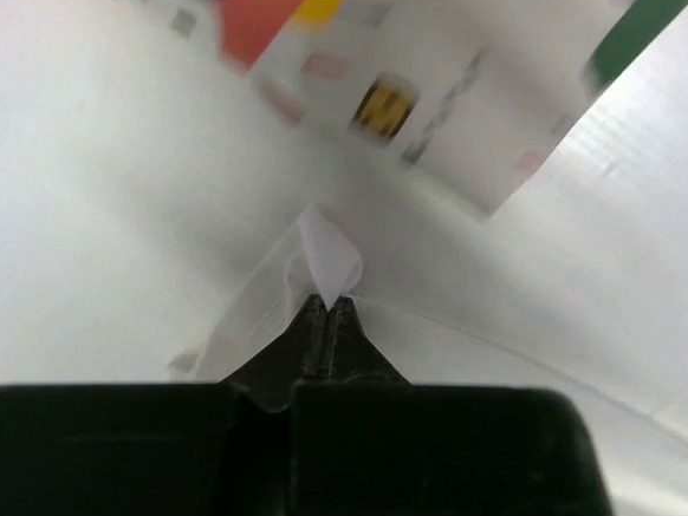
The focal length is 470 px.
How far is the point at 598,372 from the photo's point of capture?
152 millimetres

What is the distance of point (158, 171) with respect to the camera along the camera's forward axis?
0.144 meters

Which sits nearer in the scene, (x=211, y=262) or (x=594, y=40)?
(x=594, y=40)

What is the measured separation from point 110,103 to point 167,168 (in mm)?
24

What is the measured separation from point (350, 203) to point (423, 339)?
53 mm

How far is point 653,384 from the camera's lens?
5.95 inches

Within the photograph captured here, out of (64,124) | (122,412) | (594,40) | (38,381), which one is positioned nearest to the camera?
(122,412)

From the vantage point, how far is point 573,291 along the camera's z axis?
0.467ft

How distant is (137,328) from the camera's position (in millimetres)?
169

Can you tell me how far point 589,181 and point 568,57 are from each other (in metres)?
0.065

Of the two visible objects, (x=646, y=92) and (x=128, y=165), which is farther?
(x=128, y=165)

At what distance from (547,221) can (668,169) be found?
34 millimetres

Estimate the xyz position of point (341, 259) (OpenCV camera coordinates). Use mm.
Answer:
(-1, 0, 147)

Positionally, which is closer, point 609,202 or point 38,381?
point 609,202

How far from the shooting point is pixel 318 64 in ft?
0.269

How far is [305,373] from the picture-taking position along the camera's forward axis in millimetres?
85

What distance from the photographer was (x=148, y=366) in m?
0.175

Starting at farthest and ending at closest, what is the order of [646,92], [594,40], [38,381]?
[38,381]
[646,92]
[594,40]

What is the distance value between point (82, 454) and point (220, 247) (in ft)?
0.403

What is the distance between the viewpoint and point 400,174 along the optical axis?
5.31 inches

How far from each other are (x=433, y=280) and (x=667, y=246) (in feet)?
0.224

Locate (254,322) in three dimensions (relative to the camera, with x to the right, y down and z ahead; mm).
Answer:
(-31, 23, 161)

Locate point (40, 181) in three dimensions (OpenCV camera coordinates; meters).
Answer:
(-0.099, -0.025, 0.151)
